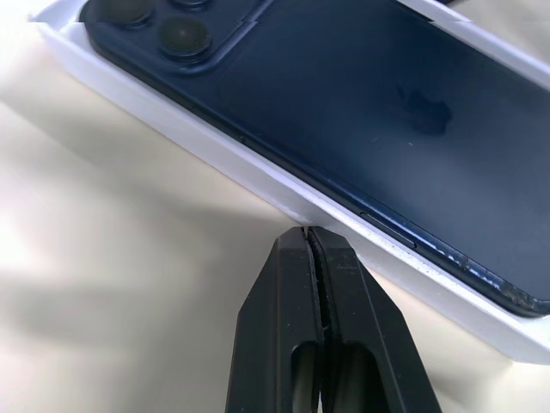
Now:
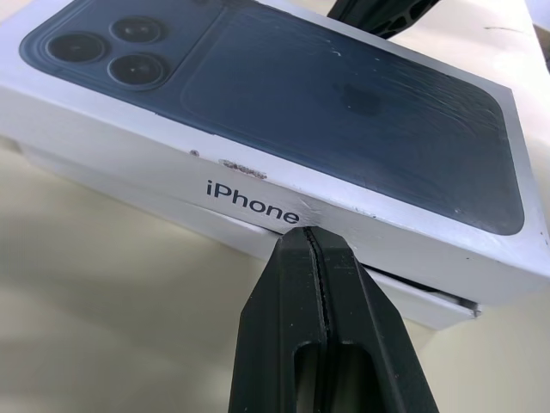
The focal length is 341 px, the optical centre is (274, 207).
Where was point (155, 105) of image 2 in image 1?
moved
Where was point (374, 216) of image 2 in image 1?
moved
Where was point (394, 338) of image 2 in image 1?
on the gripper
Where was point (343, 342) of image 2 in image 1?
on the gripper
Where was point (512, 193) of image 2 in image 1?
out of view
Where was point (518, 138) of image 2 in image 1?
out of view
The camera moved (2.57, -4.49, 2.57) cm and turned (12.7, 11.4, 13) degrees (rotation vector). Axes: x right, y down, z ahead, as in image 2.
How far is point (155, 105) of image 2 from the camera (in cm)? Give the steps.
In image 1: it moved, so can't triangulate
Estimated depth ≈ 8.9 cm
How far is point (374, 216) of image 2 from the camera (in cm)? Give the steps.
In image 1: it moved, so can't triangulate
Estimated depth ≈ 8.5 cm
